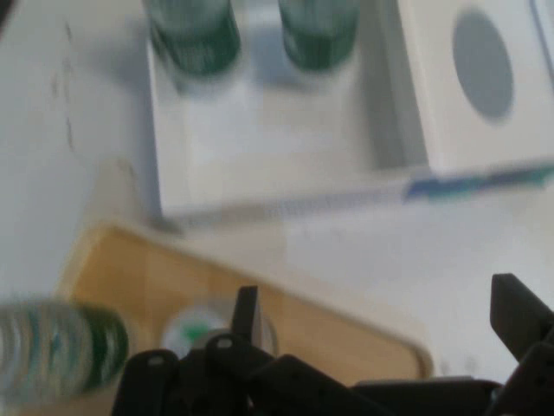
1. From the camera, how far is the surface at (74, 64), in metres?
It's about 0.493 m away.
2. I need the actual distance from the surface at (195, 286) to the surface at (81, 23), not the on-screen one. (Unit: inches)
Close to 10.9 in.
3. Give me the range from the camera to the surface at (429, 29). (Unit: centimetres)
That's 40.6 cm.
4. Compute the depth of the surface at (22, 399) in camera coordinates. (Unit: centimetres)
Its depth is about 29.6 cm.
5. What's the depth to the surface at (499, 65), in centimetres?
It's about 39.7 cm away.
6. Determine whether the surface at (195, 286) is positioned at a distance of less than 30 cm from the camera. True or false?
False.
